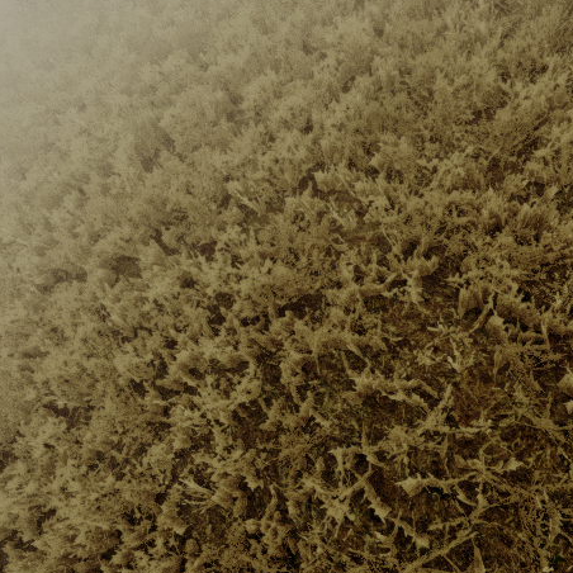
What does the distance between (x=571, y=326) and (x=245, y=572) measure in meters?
3.05

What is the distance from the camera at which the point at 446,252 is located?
13.2 ft

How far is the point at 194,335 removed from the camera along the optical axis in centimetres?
454

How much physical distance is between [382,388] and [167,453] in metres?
2.11

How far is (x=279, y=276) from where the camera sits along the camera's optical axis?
398cm

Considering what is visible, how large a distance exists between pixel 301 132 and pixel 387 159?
1428 millimetres

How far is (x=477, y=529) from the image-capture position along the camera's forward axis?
3159 millimetres

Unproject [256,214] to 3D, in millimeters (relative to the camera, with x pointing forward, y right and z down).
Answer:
(5125, -402, -920)

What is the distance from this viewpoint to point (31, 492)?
3.90 m

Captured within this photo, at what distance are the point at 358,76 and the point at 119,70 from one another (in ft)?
15.0

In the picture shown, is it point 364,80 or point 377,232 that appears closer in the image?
point 377,232

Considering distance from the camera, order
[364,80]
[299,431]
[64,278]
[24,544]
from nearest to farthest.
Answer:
1. [299,431]
2. [24,544]
3. [364,80]
4. [64,278]

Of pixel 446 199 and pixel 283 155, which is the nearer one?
pixel 446 199

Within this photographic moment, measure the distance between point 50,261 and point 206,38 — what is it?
15.9 ft

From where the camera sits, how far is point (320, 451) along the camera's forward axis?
3.70m

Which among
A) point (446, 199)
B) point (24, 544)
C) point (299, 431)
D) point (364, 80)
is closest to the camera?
point (446, 199)

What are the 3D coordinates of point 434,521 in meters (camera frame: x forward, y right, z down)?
(3.08, 1.01, 1.64)

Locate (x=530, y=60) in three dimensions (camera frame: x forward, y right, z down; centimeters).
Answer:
(428, 243, -229)

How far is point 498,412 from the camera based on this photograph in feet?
11.2

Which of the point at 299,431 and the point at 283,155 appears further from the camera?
the point at 283,155

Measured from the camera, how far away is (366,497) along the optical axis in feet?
11.3

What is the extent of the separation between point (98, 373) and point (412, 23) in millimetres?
5363

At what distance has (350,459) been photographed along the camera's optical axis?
341cm
